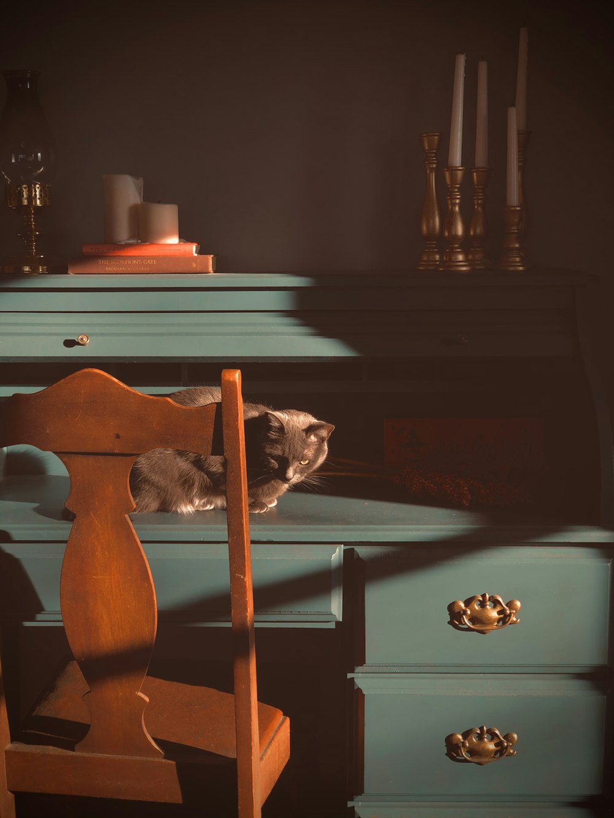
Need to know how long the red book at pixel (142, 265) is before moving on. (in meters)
about 0.24 meters
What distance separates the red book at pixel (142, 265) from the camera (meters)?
about 1.80 meters
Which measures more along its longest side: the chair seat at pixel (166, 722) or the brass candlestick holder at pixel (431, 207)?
the chair seat
